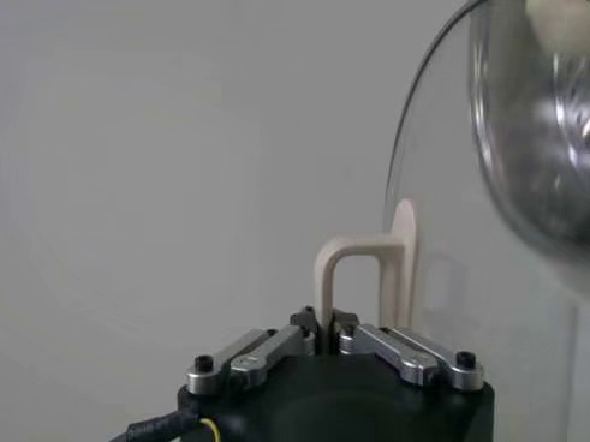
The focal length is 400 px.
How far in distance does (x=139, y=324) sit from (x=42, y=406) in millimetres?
255

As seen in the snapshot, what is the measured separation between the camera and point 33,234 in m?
0.626

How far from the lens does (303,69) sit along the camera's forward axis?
523 millimetres

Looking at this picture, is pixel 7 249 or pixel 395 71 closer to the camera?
pixel 395 71

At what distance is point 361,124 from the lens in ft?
1.742

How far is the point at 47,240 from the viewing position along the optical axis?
0.622 m

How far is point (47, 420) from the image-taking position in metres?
0.684

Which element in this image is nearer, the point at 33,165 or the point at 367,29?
the point at 367,29

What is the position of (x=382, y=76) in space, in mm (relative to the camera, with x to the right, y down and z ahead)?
(114, -188, 516)

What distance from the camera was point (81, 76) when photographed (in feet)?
1.854

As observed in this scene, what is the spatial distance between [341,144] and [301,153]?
0.057 metres

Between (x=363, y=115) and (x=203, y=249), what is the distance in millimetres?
297

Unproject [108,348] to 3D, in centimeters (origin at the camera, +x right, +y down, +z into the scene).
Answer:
(-30.4, 20.8, 64.2)

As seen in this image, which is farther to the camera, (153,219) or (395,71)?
(153,219)

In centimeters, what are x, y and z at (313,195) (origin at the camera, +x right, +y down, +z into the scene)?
(2.5, -3.6, 55.6)

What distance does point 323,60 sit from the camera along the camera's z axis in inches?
20.40

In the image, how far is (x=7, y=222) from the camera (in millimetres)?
629

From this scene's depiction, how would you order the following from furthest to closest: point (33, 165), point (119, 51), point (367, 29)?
point (33, 165) → point (119, 51) → point (367, 29)

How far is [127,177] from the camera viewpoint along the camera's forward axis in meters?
0.585

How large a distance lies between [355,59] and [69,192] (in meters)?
0.461

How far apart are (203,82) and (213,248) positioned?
23.3cm

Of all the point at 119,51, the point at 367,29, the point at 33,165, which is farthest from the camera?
the point at 33,165

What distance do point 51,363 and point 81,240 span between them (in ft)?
0.750
